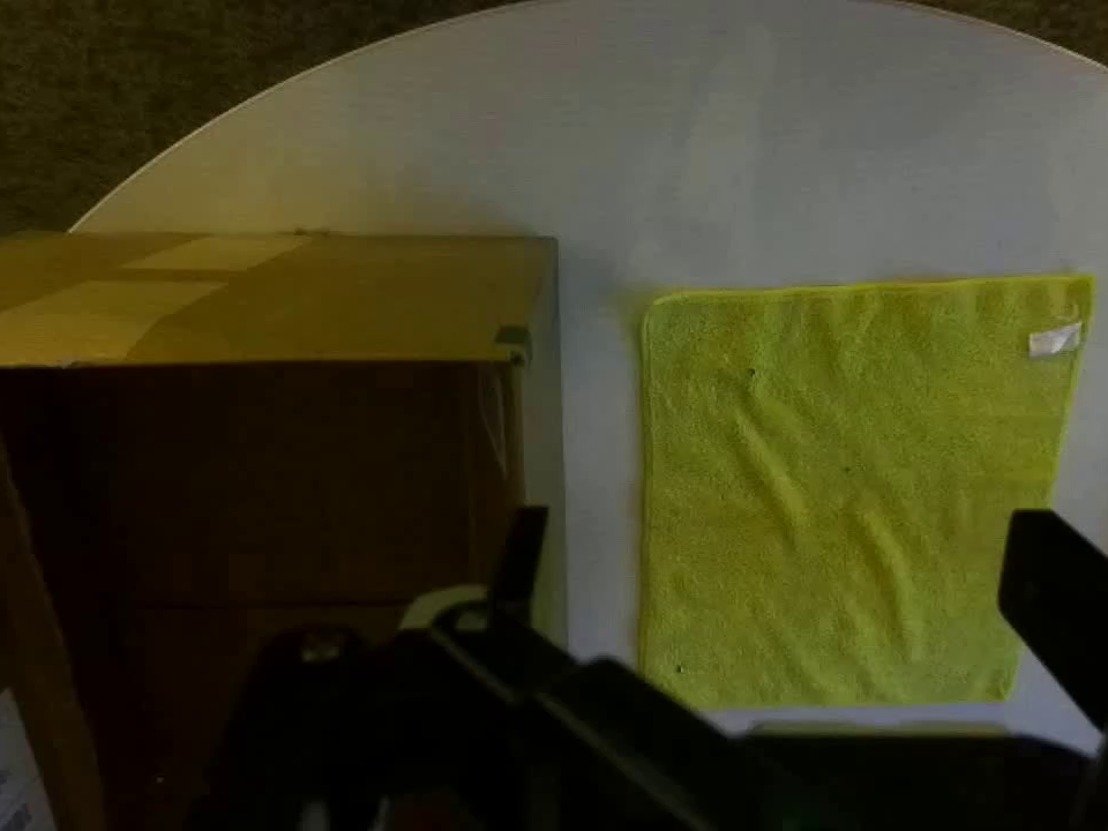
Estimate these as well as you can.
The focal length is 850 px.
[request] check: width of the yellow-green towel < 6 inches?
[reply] nope
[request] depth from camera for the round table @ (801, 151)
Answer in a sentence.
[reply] That's 21.6 inches.
